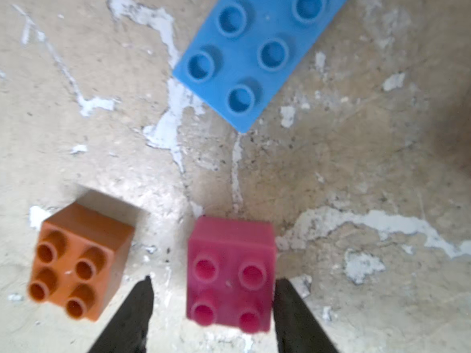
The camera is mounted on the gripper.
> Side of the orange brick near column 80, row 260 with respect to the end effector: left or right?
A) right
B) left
B
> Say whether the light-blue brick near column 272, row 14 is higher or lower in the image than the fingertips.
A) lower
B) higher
B
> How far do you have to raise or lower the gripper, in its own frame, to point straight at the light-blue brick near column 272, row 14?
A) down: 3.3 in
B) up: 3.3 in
B
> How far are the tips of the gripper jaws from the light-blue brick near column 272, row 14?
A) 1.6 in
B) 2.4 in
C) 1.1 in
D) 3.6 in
D
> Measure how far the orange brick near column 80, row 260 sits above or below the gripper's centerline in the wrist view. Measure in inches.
Up: 0.2 in
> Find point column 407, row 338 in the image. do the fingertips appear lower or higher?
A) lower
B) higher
B
